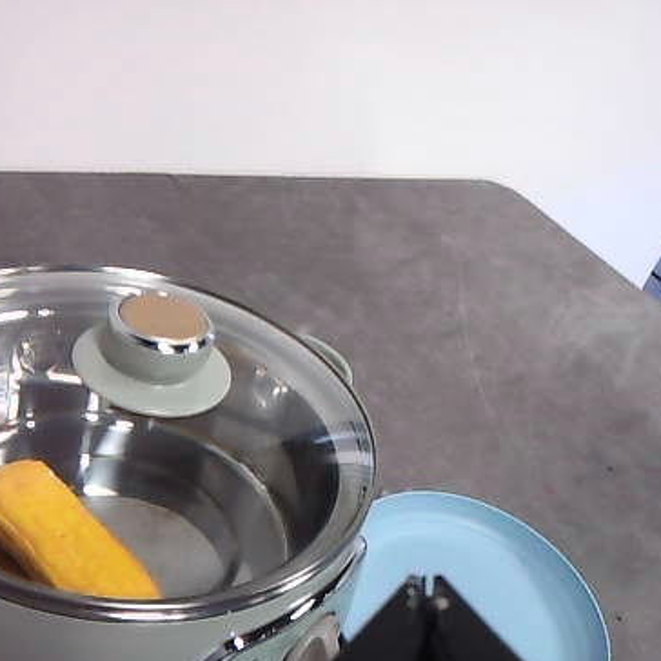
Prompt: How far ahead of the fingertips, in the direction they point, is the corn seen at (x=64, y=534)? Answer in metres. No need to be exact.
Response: 0.24 metres

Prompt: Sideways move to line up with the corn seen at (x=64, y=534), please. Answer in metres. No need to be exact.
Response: 0.17 metres left

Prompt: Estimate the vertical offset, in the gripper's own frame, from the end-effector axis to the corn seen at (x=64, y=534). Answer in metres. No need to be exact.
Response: 0.11 metres down

